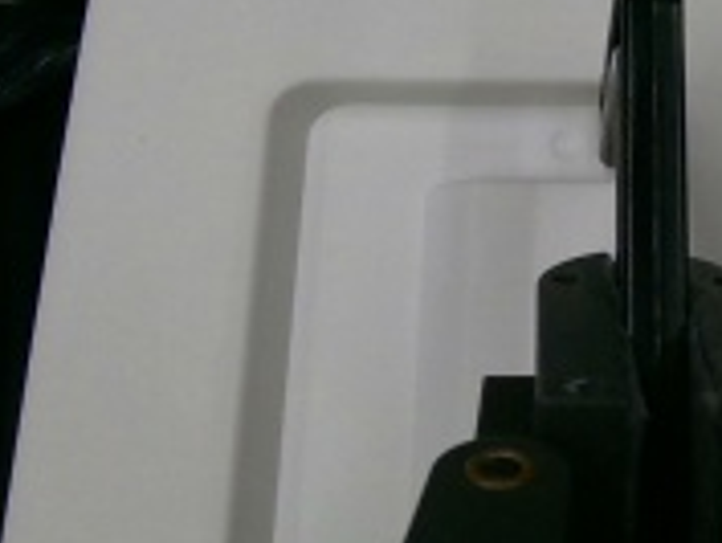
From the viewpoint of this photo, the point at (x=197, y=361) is 14.1 centimetres away.
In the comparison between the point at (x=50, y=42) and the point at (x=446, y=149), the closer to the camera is the point at (x=446, y=149).
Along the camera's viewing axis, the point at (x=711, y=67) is 14.3 centimetres out.
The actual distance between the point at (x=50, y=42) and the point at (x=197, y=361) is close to 38.3 centimetres.
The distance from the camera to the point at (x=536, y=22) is 15.2 centimetres.
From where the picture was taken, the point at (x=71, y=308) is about 15.1 centimetres away.
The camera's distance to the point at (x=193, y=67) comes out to 16.2 centimetres.
